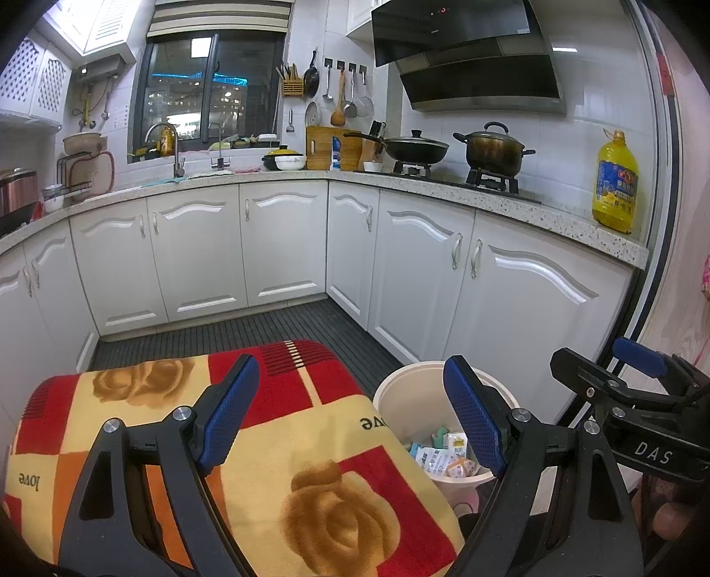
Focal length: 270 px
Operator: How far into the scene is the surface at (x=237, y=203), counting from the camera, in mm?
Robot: 1169 millimeters
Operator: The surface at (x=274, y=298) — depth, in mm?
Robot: 1472 millimeters
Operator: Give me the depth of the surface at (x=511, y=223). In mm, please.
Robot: 565 millimeters
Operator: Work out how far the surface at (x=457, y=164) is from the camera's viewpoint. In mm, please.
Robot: 1259 millimeters
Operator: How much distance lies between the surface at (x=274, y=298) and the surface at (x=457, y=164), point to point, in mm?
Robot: 1229 millimeters
